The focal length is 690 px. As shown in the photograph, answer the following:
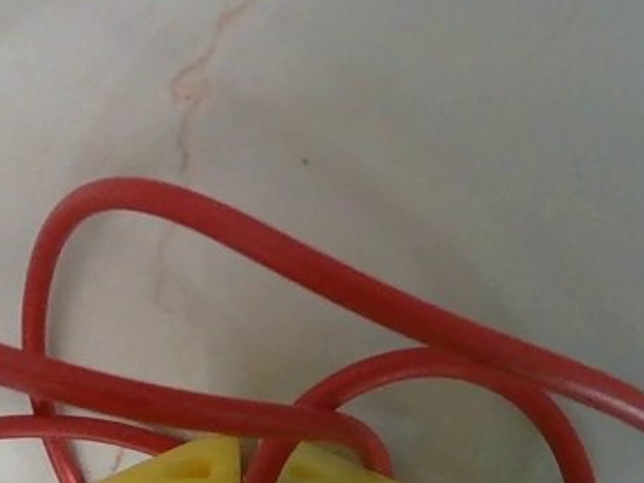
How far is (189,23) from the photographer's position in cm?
6.7

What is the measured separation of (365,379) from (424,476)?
0.018 m

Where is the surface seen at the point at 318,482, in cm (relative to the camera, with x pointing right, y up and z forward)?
(-0.1, -2.7, 7.9)

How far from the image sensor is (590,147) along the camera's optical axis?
0.212 feet

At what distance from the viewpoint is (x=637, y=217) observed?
0.219 feet

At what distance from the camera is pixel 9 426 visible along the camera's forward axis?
0.096m

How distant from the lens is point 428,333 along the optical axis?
7.0cm

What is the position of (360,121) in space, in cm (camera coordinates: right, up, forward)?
(0.4, 1.2, 6.8)

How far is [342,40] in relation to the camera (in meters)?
0.065

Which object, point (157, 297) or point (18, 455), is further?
point (18, 455)

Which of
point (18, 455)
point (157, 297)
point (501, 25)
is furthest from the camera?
point (18, 455)

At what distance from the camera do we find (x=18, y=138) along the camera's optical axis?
0.255ft

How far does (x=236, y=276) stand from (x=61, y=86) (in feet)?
0.096

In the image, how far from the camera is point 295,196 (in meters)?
0.073

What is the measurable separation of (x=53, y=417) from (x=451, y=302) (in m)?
0.059

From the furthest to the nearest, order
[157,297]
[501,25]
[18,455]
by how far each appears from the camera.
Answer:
[18,455] > [157,297] > [501,25]

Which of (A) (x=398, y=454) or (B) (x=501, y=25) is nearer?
(B) (x=501, y=25)

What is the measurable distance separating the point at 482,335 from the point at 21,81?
0.057m

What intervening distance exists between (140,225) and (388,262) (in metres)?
0.029

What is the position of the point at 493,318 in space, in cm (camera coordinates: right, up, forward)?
(1.8, -0.8, 7.5)

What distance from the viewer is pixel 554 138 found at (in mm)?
65

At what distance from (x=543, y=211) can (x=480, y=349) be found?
0.015 meters

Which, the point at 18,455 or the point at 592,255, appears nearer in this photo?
the point at 592,255
